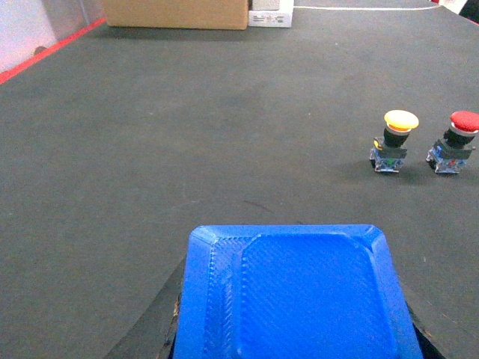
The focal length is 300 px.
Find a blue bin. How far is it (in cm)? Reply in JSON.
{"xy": [303, 292], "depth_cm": 6.4}
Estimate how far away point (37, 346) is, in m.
0.25
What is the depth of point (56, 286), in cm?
28.9
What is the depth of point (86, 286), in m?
0.29
